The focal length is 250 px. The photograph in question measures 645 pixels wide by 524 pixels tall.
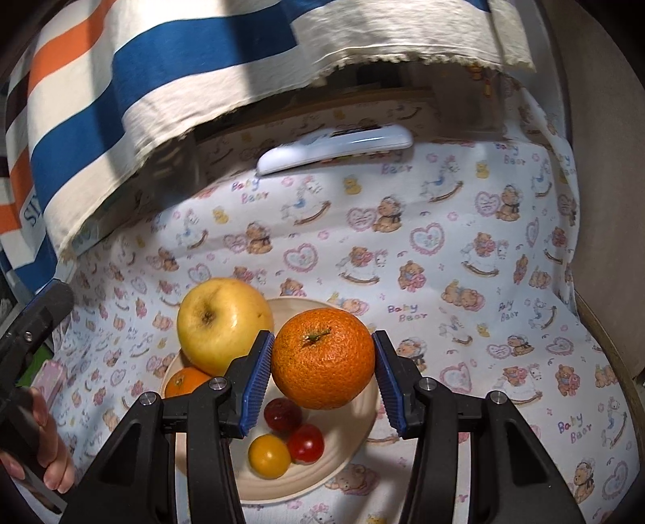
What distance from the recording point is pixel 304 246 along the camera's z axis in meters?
0.25

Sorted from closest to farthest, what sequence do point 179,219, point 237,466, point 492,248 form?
point 237,466 < point 492,248 < point 179,219

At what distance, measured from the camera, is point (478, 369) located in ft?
0.57

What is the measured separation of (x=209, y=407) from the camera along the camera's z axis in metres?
0.06

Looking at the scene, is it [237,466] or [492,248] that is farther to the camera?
[492,248]

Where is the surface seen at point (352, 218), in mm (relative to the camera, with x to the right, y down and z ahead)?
(29, -51, 228)

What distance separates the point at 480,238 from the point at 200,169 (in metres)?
0.33

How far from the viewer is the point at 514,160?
0.17 meters

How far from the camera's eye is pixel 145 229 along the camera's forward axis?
245 millimetres

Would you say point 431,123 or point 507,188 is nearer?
point 507,188

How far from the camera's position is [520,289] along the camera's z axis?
0.21m

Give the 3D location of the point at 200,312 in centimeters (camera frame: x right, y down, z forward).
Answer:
(-9.7, 3.2, 17.9)

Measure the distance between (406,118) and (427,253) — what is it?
0.18m

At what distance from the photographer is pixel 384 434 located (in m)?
0.14

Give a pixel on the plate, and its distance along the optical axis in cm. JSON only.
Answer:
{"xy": [351, 452], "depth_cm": 11.7}

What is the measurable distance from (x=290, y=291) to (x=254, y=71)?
24.3 cm

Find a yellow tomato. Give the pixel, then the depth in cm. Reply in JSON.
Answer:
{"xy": [269, 456], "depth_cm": 11.8}

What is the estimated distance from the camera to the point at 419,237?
0.767 feet

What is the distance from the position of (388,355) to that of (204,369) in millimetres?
151
